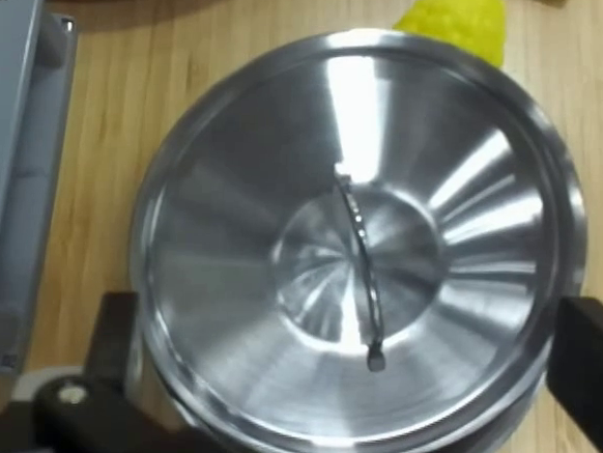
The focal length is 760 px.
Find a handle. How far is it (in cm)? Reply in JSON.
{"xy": [341, 176], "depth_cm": 19.4}
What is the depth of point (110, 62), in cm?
30.0
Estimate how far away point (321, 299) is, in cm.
19.9
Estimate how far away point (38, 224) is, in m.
0.26
